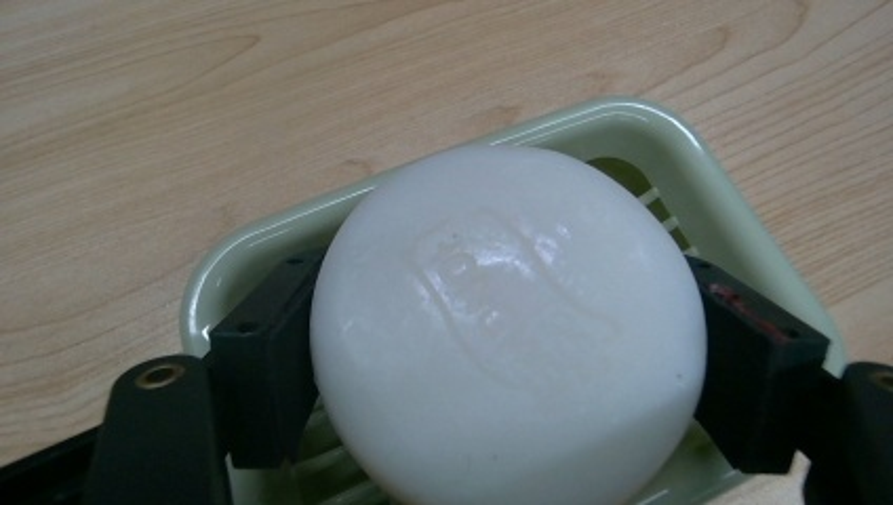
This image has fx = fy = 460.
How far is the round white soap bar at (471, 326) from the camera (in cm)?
7.2
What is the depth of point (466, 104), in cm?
14.8
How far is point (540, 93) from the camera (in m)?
0.15
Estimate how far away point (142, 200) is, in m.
0.13
